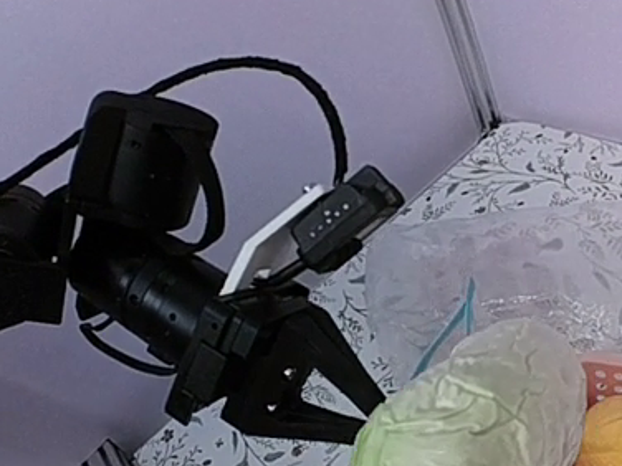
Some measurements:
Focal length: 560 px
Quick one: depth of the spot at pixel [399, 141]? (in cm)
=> 79.2 cm
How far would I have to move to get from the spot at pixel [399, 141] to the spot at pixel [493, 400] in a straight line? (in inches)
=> 28.1 in
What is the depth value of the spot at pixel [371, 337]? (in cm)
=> 59.6 cm
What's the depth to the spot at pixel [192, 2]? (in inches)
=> 22.6 in
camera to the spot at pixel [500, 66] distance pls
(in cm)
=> 77.7 cm
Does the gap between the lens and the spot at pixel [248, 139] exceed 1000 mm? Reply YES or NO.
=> NO
